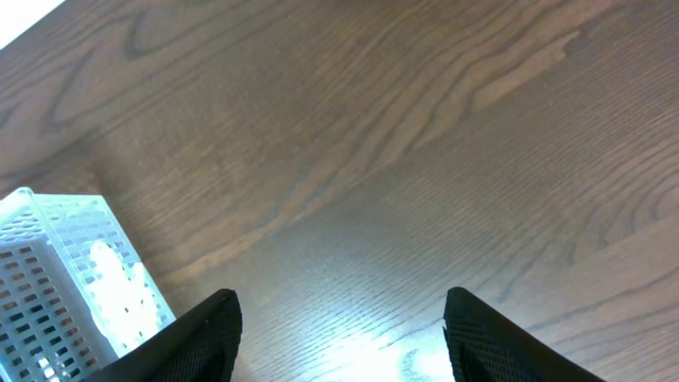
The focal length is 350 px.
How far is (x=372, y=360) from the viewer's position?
0.368 metres

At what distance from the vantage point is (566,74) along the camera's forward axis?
0.330 metres

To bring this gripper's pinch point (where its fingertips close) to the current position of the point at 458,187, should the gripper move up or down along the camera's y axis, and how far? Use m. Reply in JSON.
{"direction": "up", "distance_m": 0.037}

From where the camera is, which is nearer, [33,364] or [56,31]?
[33,364]

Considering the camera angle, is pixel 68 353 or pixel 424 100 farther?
pixel 68 353

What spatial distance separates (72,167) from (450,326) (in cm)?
46.0

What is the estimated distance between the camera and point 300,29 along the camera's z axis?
0.358m

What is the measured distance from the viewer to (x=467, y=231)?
0.349 meters

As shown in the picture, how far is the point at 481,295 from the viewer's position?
0.351m

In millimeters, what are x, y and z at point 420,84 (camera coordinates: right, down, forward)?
(85, -106, 347)

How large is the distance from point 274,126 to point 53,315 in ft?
1.060

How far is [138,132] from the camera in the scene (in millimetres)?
386

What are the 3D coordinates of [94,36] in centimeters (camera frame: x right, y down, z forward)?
(-27.3, -17.3, 38.6)

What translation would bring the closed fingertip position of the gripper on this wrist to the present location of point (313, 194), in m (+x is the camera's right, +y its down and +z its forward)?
(-0.024, -0.029, 0.271)

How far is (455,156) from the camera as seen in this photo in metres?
0.347

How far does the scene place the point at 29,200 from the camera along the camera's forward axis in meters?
0.308

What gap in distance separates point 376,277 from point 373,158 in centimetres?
12.5

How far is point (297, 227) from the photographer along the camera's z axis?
1.214 ft

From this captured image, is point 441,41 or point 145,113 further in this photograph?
point 145,113

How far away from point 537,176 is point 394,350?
0.231m

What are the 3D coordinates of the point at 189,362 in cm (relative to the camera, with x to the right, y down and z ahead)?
(-2.8, 3.3, 6.6)

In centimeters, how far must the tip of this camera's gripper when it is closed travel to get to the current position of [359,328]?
29.7

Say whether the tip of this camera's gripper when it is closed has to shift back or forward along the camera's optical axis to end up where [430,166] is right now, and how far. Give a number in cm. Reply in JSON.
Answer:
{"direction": "forward", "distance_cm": 25.5}

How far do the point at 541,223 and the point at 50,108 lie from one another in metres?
0.555

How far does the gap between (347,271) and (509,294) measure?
0.167 metres
